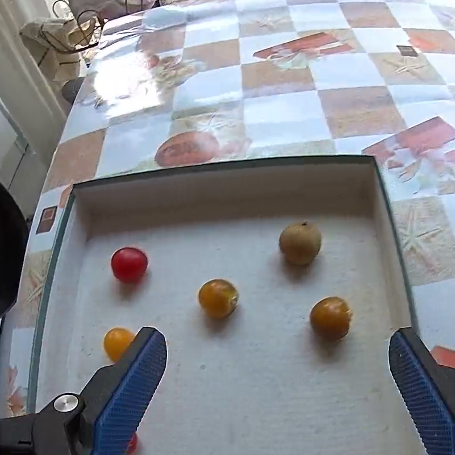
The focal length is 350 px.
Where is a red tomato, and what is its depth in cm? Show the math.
Position in the image: (128, 263)
Edge pixels: (129, 246), (129, 284)
Span in the image = 284 − 246 = 38 px
Actual span ≈ 2.3 cm
Distance from the camera = focal length × actual span / span in the image = 350 × 2.3 / 38 = 21.2 cm
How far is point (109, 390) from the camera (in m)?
0.075
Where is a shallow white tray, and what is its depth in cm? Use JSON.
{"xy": [383, 214], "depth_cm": 20.1}
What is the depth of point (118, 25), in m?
0.397
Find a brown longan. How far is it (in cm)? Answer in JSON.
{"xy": [300, 242], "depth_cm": 19.6}
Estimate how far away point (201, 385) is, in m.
0.178
